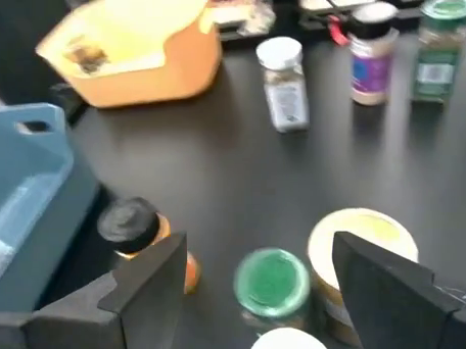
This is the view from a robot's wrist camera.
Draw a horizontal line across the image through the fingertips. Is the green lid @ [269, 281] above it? no
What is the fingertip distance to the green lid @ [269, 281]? 102 millimeters
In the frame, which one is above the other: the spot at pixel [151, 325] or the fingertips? the fingertips
